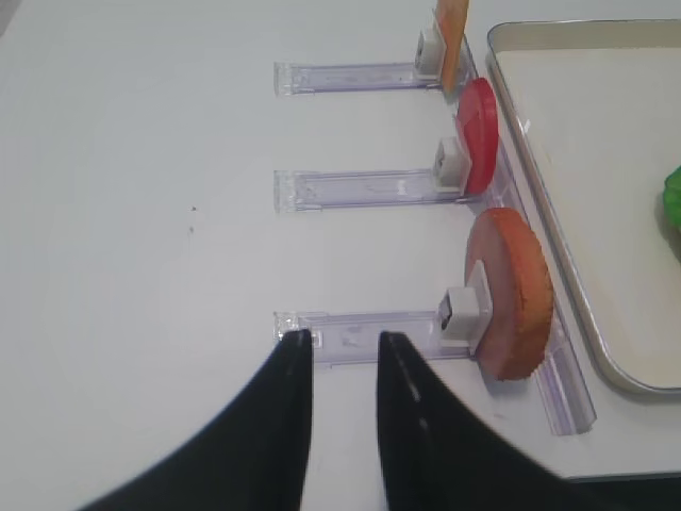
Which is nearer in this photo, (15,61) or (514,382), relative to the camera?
(514,382)

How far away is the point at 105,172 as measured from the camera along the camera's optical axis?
422 mm

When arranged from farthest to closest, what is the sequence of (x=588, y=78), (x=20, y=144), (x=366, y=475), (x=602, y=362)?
(x=588, y=78) → (x=20, y=144) → (x=602, y=362) → (x=366, y=475)

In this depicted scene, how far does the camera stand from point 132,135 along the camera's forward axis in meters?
0.447

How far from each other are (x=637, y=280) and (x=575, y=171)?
0.102 meters

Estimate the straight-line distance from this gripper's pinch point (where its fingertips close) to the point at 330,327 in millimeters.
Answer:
225

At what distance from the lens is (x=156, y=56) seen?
510 mm

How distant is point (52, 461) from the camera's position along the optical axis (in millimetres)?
295

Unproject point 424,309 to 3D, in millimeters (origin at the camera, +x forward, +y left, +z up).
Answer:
(352, -56, -52)

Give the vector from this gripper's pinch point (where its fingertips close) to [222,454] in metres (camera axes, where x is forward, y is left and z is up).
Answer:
(-0.051, 0.017, -0.002)

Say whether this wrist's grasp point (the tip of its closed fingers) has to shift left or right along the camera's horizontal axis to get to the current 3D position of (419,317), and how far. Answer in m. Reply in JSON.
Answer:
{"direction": "right", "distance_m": 0.051}

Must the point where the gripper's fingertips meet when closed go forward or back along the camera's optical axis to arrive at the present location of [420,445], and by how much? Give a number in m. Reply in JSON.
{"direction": "back", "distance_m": 0.048}

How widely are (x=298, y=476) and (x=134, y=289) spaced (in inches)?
11.55

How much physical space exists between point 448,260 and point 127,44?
38.5cm

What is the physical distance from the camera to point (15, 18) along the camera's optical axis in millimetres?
549

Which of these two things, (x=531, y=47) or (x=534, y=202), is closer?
(x=534, y=202)

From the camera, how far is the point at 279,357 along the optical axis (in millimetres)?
102

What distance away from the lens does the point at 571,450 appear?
302 millimetres

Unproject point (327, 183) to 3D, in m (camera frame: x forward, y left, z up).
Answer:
(0.416, 0.012, 0.039)

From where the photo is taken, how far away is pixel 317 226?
39.2 cm

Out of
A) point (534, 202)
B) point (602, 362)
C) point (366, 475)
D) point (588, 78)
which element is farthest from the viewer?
point (588, 78)

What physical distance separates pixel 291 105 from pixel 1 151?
0.243 m

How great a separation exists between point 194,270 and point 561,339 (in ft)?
0.820

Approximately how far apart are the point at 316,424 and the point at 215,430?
0.246 metres

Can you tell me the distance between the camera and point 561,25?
0.513 m

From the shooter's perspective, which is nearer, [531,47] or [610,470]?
[610,470]

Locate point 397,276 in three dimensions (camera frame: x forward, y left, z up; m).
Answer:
(0.367, -0.039, -0.031)
